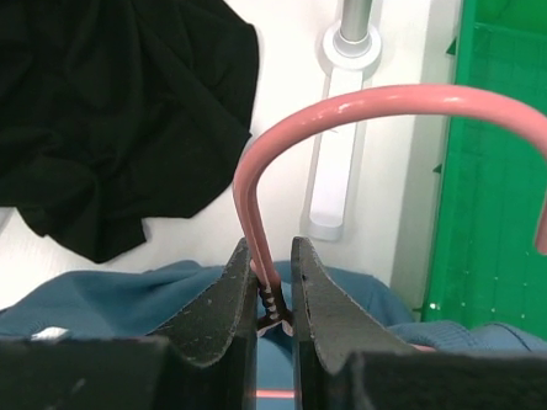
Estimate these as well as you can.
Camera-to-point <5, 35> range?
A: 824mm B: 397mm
B
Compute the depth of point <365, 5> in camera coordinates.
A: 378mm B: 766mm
A
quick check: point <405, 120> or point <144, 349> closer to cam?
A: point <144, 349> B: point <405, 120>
A
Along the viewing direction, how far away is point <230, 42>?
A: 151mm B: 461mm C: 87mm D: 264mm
B
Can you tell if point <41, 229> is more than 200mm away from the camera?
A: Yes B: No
A
